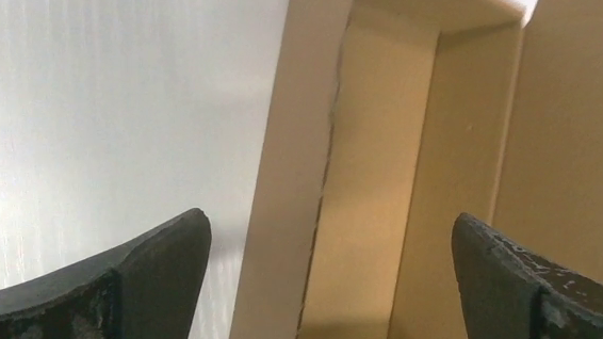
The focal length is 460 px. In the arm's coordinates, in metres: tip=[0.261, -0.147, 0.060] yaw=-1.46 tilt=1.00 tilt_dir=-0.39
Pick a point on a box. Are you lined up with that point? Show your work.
Box: pixel (598, 130)
Where the gripper would land if lowered straight down: (305, 210)
Error right in the image ~ 0.099 m
Error up in the image ~ 0.028 m
Image right, in the arm's axes = (cos(yaw), sin(yaw)) = (cos(-1.46), sin(-1.46)) = (0.111, -0.994)
Image up, in the arm's axes = (-sin(yaw), cos(yaw)) = (0.994, 0.111)
Move = error right * image right + error up * image up = 0.099 * (0.111, -0.994) + 0.028 * (0.994, 0.111) = (0.039, -0.095) m
New position = tip + move = (0.261, -0.147) + (0.039, -0.095) = (0.300, -0.242) m
Distance to move = sqrt(0.039**2 + (-0.095)**2) = 0.103 m
Lined up (within 0.02 m)? 0.103 >= 0.02, so no
